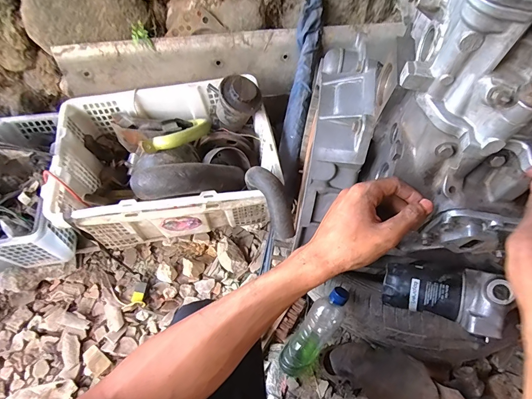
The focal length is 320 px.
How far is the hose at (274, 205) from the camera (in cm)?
64.7
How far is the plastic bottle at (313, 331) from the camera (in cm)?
63.6
